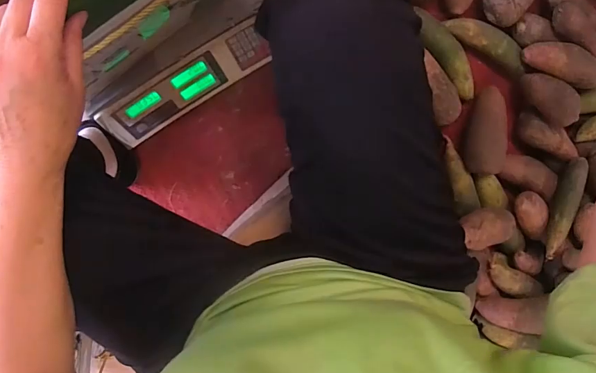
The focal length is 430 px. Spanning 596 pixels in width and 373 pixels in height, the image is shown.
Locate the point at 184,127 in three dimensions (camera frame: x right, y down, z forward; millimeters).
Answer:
(-183, -95, 668)

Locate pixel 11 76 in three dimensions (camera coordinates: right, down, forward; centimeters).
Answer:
(-15.5, -5.8, 18.8)

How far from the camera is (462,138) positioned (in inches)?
28.85

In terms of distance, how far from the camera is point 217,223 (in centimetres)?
73.1

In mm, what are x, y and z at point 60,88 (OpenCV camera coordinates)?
(-134, -54, 210)

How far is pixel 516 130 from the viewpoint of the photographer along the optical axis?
710 mm

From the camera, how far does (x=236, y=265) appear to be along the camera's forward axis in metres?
0.423

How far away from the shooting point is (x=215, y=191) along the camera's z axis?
0.715m

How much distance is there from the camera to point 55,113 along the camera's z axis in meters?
0.213

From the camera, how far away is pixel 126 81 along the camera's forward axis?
53.5cm

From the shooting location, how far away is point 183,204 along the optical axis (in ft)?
2.326

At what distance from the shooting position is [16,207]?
221 mm
